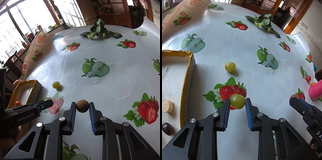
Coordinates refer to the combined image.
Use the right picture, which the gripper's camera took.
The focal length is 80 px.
point-to-point distance the tray near (185, 79)–point (236, 82):
0.11 m
point-to-point distance the green grape near (237, 101)–the table near (247, 30):
0.27 m
point-to-point distance point (258, 66)–point (234, 55):
0.08 m
